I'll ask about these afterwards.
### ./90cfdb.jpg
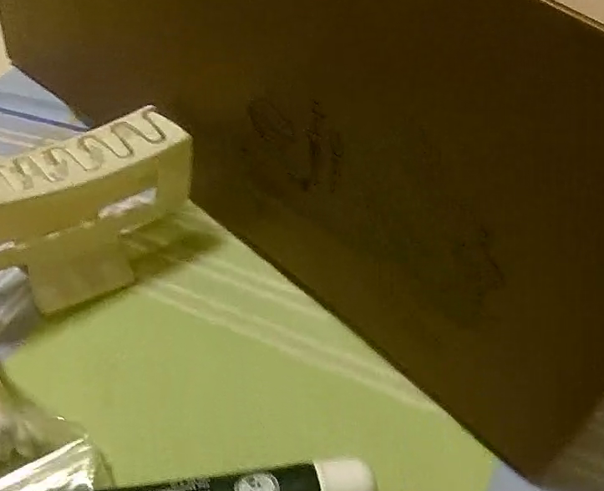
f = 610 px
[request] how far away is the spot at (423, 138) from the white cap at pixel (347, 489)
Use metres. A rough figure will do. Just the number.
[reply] 0.08
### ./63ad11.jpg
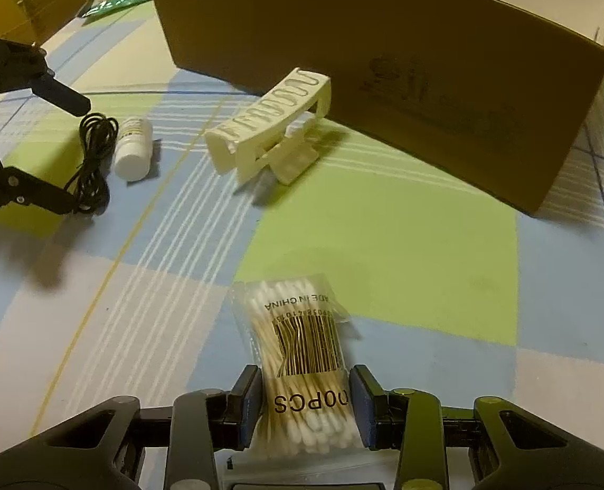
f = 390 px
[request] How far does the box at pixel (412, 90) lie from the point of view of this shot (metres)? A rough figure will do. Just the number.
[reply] 0.20
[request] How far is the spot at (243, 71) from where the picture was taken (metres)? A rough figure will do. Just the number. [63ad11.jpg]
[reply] 0.29
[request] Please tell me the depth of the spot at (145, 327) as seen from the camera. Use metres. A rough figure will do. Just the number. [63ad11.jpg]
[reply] 0.19
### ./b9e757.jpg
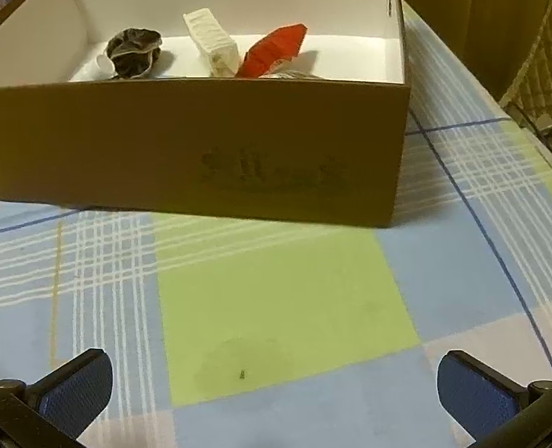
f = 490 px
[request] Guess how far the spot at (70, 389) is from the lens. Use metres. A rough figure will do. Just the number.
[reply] 0.10
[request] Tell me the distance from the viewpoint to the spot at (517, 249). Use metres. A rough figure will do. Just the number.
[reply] 0.31
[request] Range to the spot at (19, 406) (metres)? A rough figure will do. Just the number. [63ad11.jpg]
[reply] 0.16
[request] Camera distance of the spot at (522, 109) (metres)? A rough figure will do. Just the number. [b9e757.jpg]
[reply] 0.87
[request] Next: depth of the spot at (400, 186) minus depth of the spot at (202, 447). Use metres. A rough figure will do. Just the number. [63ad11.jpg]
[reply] 0.16
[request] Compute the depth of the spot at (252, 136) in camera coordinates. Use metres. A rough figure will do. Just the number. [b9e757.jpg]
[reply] 0.28
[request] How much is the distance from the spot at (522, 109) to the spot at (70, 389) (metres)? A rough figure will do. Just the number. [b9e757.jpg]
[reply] 0.97
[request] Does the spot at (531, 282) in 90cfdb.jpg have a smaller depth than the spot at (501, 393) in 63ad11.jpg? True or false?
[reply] True
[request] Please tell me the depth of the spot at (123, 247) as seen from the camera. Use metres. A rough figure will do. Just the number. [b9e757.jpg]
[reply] 0.34
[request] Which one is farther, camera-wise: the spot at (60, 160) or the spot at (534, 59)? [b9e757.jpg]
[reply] spot at (534, 59)
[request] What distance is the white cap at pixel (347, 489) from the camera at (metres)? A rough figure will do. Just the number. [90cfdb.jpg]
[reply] 0.14
